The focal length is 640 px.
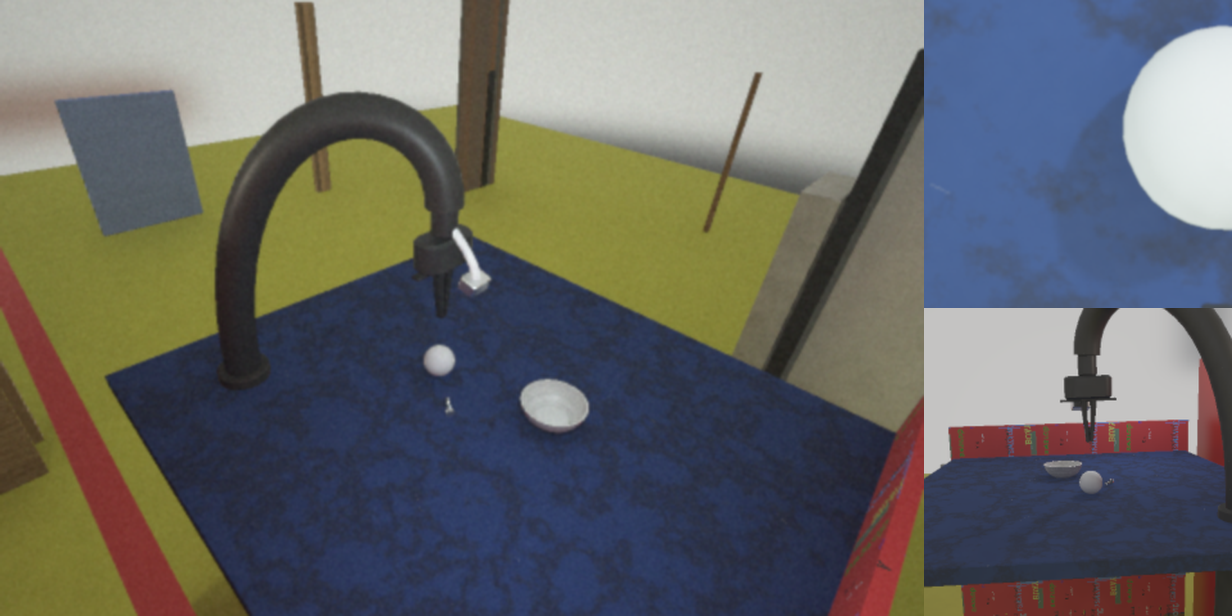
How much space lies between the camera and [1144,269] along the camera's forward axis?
229 mm

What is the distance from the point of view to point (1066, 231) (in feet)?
0.750

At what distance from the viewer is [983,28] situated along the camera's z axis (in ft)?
0.683

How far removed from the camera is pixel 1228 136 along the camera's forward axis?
150 mm

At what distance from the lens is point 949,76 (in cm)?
21.6

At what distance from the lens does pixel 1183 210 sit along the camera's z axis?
0.166 m

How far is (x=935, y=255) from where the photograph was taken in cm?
24.0
